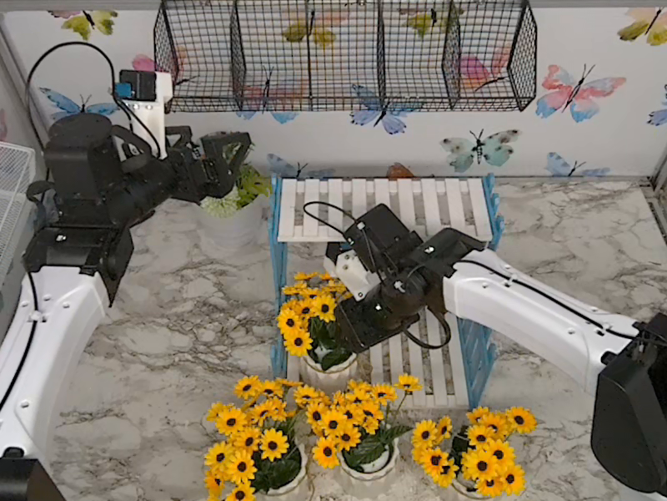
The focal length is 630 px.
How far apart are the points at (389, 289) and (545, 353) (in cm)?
18.8
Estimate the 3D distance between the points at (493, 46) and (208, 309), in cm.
63.0
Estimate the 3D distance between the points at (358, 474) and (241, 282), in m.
0.411
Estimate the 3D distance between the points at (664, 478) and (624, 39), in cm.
77.7
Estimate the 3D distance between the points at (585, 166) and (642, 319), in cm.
35.6
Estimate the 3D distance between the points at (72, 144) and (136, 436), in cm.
50.9
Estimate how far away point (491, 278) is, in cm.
60.7
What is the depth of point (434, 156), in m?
1.237
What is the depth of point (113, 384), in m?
0.966
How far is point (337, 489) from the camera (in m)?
0.862
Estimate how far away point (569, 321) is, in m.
0.547
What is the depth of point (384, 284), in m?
0.747
